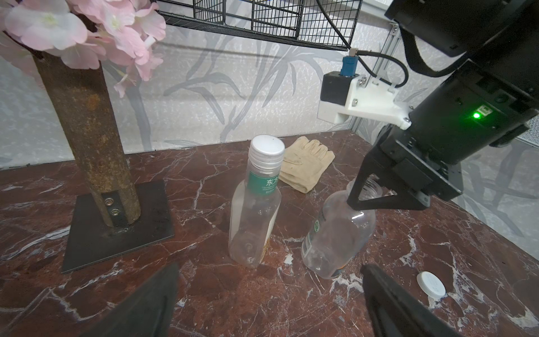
Looking at the picture, what's the actual width of the green-banded bottle? In centimeters, please.
Answer: Roughly 6.1 cm.
Determine the distance from the loose white cap at (431, 284) to the green-banded bottle at (256, 204). In centimeters, please.
Answer: Roughly 35.6 cm.
Quick one: depth of the loose white cap? In centimeters, please.
Answer: Roughly 33.6 cm.
I'd like the distance from the camera to the green-banded bottle. In centimeters, please.
Answer: Roughly 23.4 cm.
